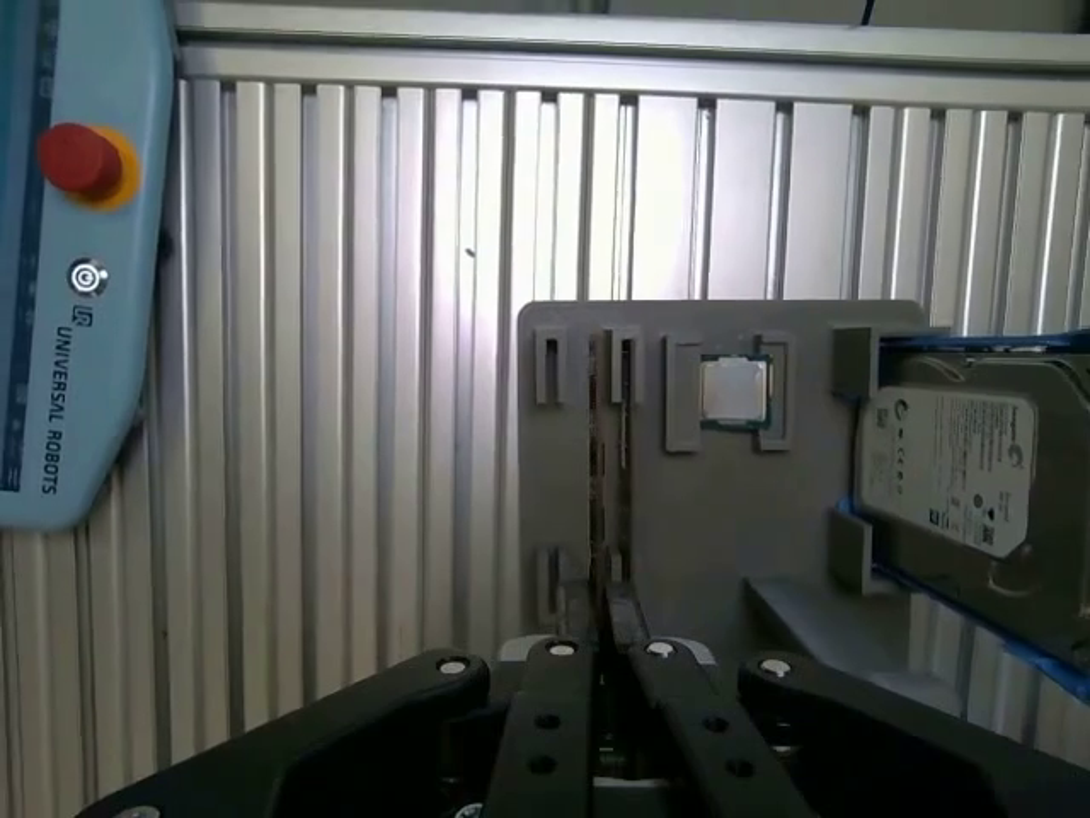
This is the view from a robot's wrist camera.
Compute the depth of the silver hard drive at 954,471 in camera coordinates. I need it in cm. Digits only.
26.3
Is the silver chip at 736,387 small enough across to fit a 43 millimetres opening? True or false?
true
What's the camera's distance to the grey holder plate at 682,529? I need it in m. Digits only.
0.346
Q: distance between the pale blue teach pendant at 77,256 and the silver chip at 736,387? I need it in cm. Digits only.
31.5
